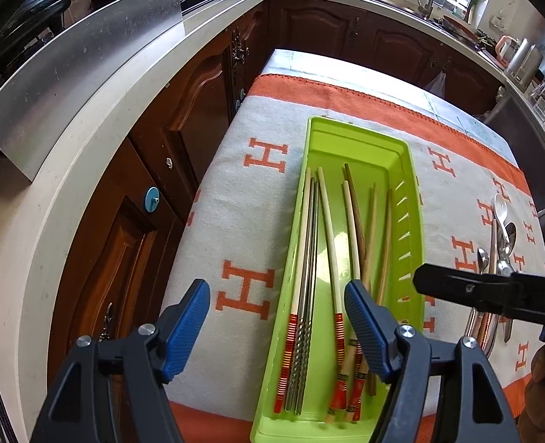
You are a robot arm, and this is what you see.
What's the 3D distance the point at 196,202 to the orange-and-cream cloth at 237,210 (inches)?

1.8in.

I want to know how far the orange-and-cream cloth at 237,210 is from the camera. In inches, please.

9.0in.

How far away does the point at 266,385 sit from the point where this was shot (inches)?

4.9in.

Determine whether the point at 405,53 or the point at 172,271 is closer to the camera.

The point at 172,271.

